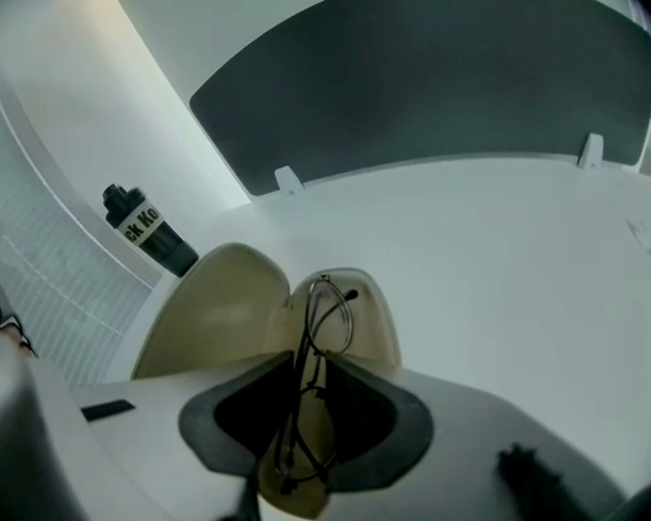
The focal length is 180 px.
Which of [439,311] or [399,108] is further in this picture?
[399,108]

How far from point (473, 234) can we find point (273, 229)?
0.869 feet

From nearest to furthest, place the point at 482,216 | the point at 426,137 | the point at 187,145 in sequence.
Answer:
the point at 482,216
the point at 426,137
the point at 187,145

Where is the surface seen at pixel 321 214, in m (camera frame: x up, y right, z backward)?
(0.067, -0.006, -0.263)

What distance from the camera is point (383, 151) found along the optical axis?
0.25m

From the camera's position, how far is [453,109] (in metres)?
0.18

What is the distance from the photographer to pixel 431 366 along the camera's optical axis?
0.350 feet

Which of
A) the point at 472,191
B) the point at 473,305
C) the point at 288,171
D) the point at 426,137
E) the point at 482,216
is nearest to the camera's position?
the point at 473,305

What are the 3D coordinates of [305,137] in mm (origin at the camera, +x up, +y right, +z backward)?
(194, -29, -258)

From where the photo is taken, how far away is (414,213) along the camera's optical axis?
19.9 cm

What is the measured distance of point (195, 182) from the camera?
1.516 ft

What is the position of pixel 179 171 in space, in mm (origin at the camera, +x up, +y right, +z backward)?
(259, -415, -414)

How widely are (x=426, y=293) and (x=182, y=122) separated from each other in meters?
0.71

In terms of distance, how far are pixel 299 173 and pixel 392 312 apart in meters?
0.28

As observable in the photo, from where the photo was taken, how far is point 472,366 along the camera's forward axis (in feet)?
0.31

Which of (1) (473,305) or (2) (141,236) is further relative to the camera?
(2) (141,236)

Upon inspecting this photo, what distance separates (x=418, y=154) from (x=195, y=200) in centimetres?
58.0

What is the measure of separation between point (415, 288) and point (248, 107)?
0.34 metres

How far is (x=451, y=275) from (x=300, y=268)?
0.493 feet

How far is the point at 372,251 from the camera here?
0.19m

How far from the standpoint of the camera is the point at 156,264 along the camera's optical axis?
0.39 m

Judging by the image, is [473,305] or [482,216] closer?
[473,305]

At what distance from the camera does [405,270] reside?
15.9 cm
